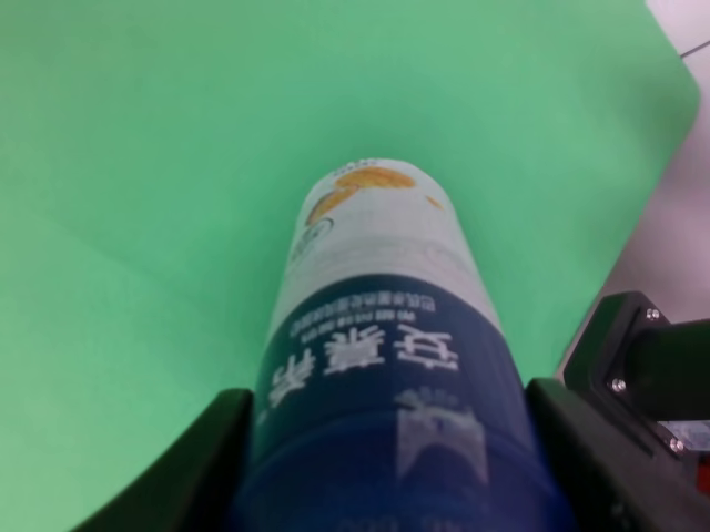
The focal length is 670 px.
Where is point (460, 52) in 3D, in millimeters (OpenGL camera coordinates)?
(76, 165, -514)

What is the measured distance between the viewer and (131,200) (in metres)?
0.38

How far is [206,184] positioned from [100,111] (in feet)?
0.23

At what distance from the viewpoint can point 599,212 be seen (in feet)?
1.86

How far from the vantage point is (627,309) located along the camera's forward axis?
1.742 feet

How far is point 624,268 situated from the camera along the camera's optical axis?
1.997 ft

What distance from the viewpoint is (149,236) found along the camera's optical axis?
0.38 m

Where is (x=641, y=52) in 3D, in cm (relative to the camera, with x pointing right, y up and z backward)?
(25.6, 19.9, -62.1)

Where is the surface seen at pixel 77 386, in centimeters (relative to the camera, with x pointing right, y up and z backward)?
(-14.9, -6.1, -35.6)

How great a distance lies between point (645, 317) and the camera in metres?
0.53

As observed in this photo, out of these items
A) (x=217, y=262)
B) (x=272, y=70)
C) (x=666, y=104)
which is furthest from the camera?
(x=666, y=104)

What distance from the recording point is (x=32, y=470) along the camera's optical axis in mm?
340

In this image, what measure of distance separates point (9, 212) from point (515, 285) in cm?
34.0

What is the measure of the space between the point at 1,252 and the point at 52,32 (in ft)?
0.41

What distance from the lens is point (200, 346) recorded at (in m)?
0.39

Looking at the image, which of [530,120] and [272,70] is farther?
[530,120]

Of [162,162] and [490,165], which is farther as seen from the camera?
[490,165]

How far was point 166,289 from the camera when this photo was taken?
384 mm

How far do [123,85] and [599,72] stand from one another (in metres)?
0.40

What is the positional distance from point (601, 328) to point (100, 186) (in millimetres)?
381

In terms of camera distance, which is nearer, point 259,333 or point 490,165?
point 259,333

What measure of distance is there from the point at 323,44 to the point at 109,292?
217 mm

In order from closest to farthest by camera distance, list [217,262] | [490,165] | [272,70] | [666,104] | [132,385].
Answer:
[132,385], [217,262], [272,70], [490,165], [666,104]
